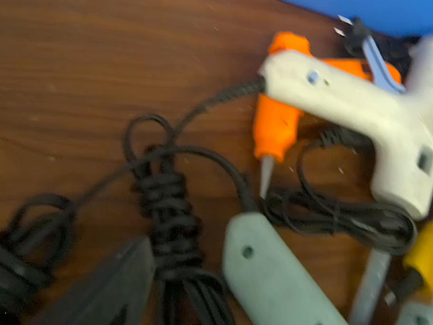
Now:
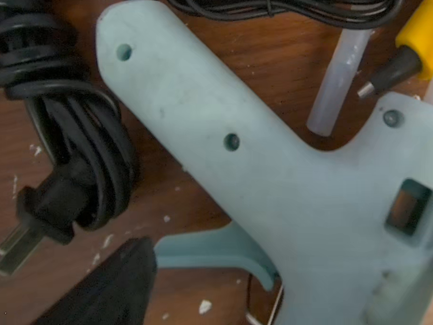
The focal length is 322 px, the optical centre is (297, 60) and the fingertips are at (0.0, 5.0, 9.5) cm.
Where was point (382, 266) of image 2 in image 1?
out of view
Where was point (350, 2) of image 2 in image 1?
[386, 236]
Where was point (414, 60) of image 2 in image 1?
[418, 278]
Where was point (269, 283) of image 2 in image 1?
out of view
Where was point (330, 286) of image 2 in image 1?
out of view
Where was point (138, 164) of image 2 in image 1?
out of view
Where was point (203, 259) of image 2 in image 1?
out of view
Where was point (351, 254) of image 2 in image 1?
out of view
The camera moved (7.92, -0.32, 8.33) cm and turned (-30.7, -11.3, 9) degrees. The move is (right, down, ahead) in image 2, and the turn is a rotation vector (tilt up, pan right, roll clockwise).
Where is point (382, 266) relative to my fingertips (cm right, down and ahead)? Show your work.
Same point in image 1: out of view, so can't triangulate
Depth ≈ 9.2 cm
Right of the camera ≈ 2.4 cm
Down from the camera ≈ 5.5 cm
Offset = (right, down, depth) - fingertips = (2.4, 5.5, 9.2) - (0.0, 5.0, 9.5) = (2.4, 0.5, -0.3) cm
Would the fingertips close on that exact spot? maybe
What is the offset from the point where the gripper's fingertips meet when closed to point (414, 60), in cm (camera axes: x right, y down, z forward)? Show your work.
Same point in image 1: (418, 278)
Lens distortion: small
Corrected for the turn = (418, 278) rotated by (30.7, 11.3, -9) degrees = (488, 65)
Shift in x = 488 - 414 = 74 px
Pixels from centre = 488 - 297 = 191 px
Depth = (focal length × move right - pixels from centre × move ahead) / shift = (322 × 7.92 - 191 × 8.33) / 74 = (2550.24 - 1591.03) / 74 = 959.21 / 74 = 13.0 cm
Right of the camera = (x - centre x) × depth / focal length = (414 - 297) × 13.0 / 322 = 4.7 cm
Down from the camera = (y - centre y) × depth / focal length = (60 - 60) × 13.0 / 322 = 0.0 cm
Offset = (right, down, depth) - fingertips = (4.7, 0.0, 13.0) - (0.0, 5.0, 9.5) = (4.7, -5.0, 3.5) cm
Would the fingertips close on that exact spot? no
